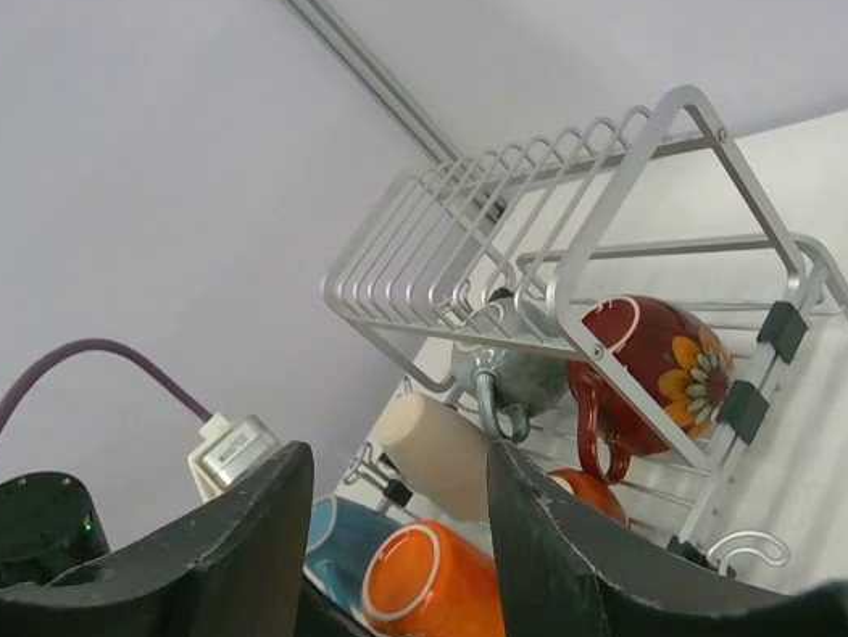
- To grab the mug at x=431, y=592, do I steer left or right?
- Right
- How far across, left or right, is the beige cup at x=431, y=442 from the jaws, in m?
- Right by 0.018 meters
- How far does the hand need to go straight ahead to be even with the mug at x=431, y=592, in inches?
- Roughly 2.6 inches
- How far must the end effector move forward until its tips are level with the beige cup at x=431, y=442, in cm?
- Roughly 19.2 centimeters
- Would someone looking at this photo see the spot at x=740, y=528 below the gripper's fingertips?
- Yes
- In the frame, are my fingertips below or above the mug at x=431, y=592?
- Above
